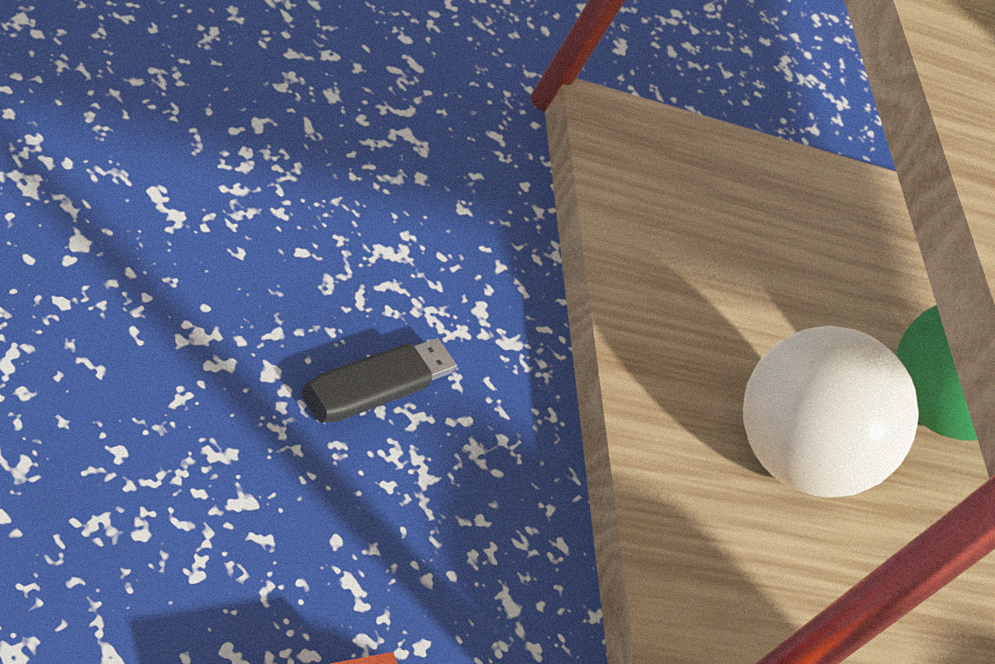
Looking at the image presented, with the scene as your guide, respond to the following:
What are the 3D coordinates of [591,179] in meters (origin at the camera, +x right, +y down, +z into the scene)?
(0.035, -0.057, 0.566)

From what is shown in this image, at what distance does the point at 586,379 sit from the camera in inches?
20.32

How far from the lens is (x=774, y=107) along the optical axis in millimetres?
673

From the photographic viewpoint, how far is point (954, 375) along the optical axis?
52.7 centimetres

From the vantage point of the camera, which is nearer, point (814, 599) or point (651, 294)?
point (814, 599)

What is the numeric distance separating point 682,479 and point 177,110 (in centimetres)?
21.4

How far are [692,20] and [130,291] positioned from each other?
32.5 cm

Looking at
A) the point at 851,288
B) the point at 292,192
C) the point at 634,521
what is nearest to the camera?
the point at 634,521

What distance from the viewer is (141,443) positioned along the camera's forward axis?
0.437m

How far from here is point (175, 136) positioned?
513 mm

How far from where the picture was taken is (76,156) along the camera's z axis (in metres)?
0.490

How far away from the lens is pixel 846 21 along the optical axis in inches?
29.27

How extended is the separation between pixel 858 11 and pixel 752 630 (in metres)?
0.192

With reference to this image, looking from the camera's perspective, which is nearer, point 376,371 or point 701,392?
point 376,371

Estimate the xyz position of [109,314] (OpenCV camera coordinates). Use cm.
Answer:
(-11.8, -0.5, 45.9)

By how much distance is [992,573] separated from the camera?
0.531m

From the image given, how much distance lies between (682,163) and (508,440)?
0.158m
